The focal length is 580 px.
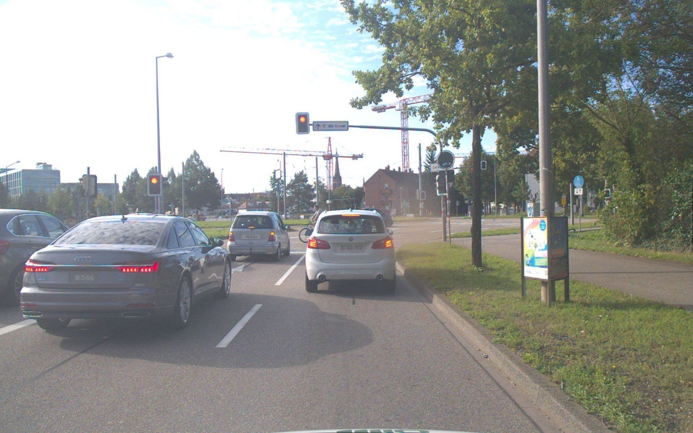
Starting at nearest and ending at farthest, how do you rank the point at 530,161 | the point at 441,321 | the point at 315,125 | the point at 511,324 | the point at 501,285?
1. the point at 511,324
2. the point at 441,321
3. the point at 501,285
4. the point at 315,125
5. the point at 530,161

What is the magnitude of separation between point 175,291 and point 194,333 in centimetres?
71

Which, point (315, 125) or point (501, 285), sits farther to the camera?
point (315, 125)

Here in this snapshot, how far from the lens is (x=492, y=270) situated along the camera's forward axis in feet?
42.9

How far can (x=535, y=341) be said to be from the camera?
19.8 feet

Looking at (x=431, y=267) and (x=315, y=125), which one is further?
(x=315, y=125)

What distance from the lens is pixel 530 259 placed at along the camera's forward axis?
345 inches

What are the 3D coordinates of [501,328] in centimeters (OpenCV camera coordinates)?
(178, 131, 693)

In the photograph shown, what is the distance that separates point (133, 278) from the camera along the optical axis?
6.76m

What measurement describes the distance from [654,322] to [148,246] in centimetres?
605

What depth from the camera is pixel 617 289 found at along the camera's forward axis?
959 centimetres

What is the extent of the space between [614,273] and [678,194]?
381 centimetres

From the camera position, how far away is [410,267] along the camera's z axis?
1476 cm

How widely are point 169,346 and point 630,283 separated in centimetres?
789

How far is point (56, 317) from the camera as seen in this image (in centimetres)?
666

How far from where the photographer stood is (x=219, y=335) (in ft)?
24.1

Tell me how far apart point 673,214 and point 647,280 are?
182 inches

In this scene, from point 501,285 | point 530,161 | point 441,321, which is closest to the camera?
point 441,321

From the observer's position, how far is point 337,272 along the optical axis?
10827mm

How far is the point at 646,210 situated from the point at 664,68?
4.59m

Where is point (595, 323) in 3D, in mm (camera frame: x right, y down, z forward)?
(2867, 1238, 6861)

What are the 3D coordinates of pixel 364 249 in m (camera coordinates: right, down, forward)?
(0.24, 0.65, 10.96)

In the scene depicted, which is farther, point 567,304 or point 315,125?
point 315,125
